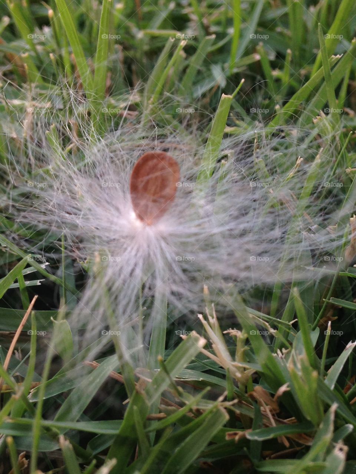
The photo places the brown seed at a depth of 0.080 m.
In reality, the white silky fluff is 0.038 m wide.
